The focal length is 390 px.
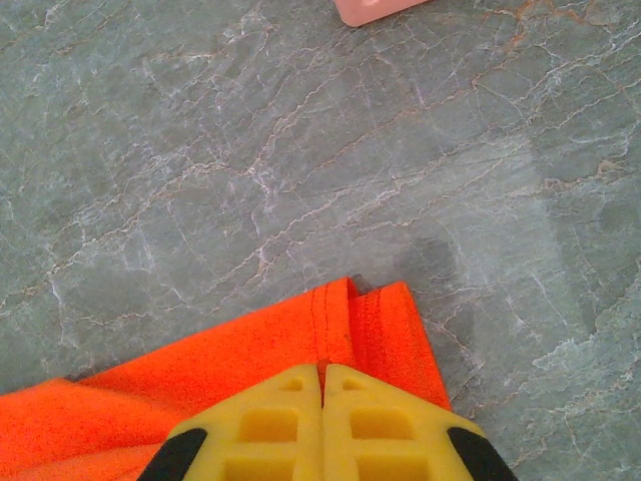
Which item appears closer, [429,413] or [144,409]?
[429,413]

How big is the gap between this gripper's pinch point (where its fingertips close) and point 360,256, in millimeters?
105

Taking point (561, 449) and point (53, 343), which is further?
point (53, 343)

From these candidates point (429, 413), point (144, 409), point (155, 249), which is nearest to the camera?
point (429, 413)

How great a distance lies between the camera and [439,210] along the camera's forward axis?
0.186m

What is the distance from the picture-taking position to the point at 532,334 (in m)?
0.173

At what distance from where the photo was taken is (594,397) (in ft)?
0.544

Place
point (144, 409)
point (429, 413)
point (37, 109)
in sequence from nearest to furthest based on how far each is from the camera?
point (429, 413) → point (144, 409) → point (37, 109)

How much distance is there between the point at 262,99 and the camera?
0.695 feet

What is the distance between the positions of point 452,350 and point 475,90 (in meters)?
0.123

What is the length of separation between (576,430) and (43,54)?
1.192 ft

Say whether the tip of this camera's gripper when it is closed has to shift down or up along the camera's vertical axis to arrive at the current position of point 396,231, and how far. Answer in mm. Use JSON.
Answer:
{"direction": "up", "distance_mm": 38}

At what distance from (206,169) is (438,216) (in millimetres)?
126

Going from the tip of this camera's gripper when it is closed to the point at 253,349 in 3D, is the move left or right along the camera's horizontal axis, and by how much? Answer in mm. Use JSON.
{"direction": "left", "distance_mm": 35}

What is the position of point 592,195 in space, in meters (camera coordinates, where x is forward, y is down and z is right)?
(0.171, -0.018, 0.118)

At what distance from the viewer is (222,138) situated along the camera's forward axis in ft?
0.709

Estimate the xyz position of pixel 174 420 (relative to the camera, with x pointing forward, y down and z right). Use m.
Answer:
(0.192, 0.091, -0.074)

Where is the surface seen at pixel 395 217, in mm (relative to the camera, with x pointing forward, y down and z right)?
(191, -9, 34)

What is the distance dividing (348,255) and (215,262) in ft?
0.239

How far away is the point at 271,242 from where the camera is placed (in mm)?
205

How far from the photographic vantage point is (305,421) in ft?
0.221

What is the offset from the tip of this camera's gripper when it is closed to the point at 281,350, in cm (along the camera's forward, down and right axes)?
(9.2, 1.8, -2.1)

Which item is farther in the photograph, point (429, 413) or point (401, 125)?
point (401, 125)

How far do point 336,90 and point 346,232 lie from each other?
7.4cm

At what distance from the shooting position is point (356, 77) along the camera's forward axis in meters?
0.200

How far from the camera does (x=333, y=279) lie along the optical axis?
0.196m

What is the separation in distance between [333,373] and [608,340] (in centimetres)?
14.6
